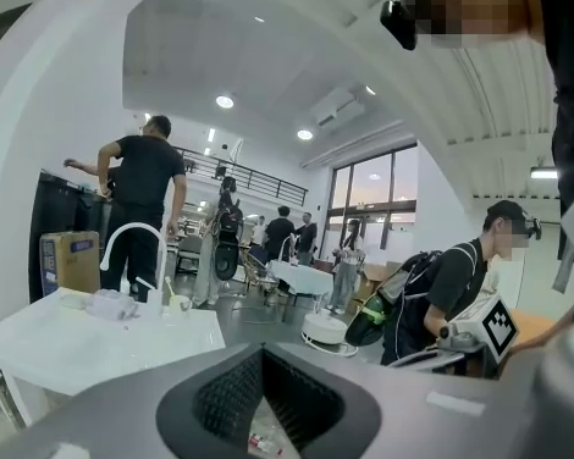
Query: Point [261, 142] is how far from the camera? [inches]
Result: 234.9 inches
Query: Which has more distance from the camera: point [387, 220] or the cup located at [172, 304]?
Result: Point [387, 220]
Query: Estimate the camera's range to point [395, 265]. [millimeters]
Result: 3028 millimeters
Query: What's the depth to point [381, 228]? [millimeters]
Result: 4720 millimeters
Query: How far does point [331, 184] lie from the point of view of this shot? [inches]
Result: 258.6 inches
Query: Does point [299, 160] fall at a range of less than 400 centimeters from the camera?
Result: No
